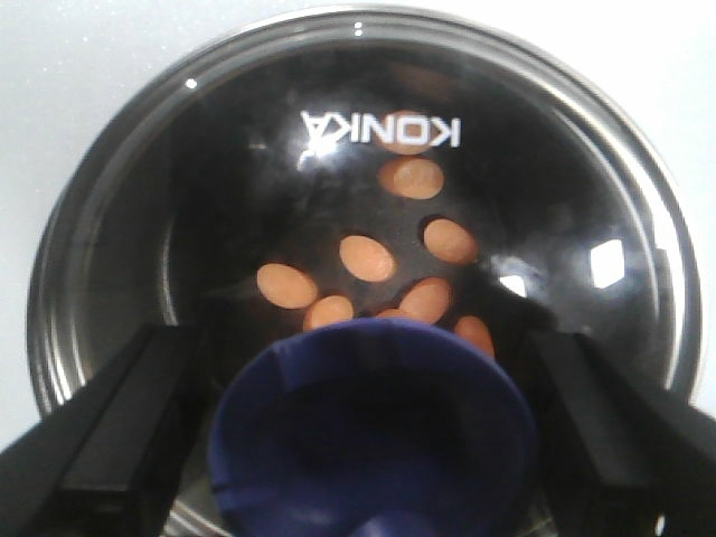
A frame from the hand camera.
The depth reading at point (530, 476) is 9.4 cm.
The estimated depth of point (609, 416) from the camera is 8.5 cm.
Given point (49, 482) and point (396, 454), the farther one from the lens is point (396, 454).
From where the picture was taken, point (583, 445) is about 8.0 cm away.
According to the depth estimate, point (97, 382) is 8.7 cm from the camera.
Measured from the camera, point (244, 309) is 22.0 cm away.
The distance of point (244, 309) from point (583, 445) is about 16.1 cm.
